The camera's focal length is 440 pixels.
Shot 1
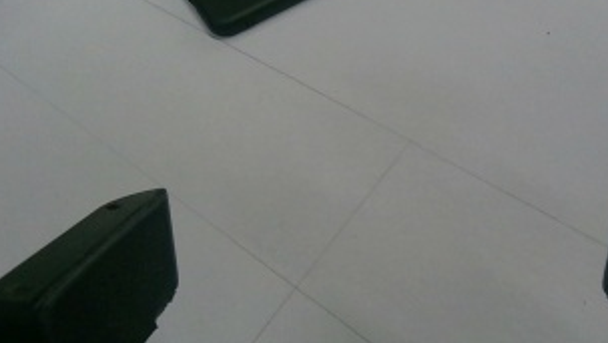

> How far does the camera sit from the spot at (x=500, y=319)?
6.7 in.
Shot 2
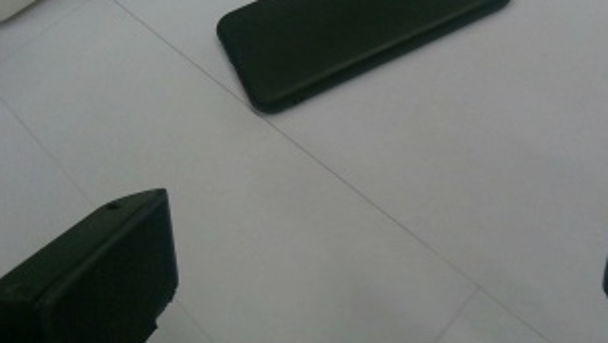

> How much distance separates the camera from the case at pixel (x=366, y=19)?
9.7 in.
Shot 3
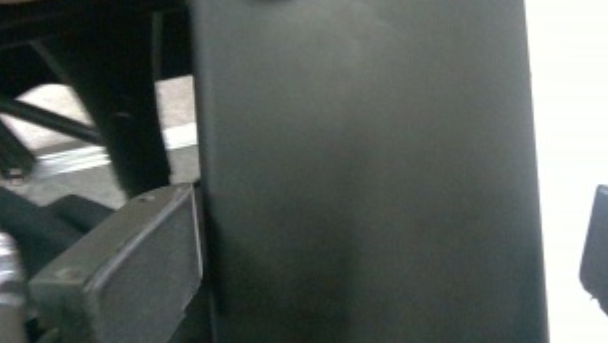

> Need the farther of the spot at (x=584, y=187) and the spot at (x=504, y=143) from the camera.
The spot at (x=584, y=187).
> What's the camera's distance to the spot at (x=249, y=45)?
3.6 in.
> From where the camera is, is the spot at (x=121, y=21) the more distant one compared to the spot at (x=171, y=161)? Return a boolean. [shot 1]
True
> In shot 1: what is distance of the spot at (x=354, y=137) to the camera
9.0 in.
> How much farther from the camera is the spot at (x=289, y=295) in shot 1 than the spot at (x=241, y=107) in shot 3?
4.0 in.
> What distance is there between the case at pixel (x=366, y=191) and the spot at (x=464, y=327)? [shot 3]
1.3 in.
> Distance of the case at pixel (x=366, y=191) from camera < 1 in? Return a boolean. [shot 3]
False
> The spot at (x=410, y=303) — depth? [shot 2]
7.1 in.
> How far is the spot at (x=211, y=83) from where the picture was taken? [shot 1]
10.3 in.
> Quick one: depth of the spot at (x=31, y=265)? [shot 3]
11.1 in.
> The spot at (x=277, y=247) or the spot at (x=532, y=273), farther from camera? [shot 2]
The spot at (x=277, y=247).
